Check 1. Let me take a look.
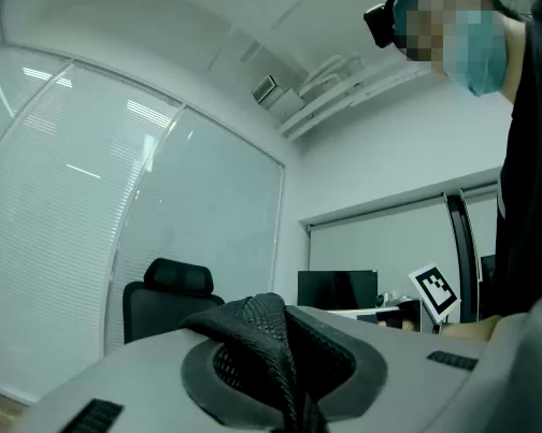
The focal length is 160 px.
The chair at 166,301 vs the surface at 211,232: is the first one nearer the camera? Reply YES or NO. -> YES
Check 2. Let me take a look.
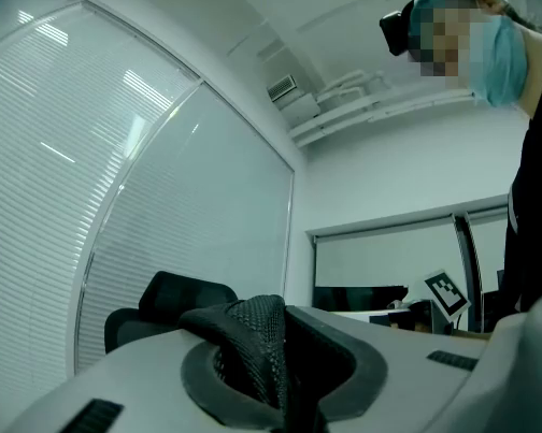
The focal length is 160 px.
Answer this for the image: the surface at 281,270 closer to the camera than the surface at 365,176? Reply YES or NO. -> YES
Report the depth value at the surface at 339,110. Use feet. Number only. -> 5.0
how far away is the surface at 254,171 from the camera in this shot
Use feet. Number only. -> 4.0
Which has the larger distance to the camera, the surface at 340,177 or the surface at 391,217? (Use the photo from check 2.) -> surface at 340,177
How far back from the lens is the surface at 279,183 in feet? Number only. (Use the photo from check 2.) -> 4.8
